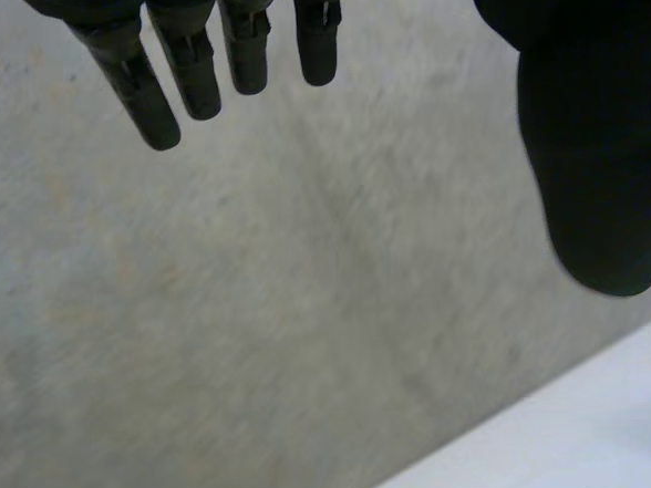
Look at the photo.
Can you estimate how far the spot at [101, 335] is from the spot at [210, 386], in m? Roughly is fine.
0.17m.
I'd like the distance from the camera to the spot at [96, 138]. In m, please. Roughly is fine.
0.64m.
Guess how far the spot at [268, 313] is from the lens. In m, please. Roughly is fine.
0.65m.
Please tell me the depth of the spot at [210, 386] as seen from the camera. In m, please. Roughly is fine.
0.62m.
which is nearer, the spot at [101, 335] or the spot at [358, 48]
The spot at [101, 335].
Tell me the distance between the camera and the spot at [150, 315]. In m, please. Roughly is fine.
0.62m.
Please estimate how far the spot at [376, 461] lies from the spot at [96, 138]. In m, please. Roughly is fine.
0.64m.
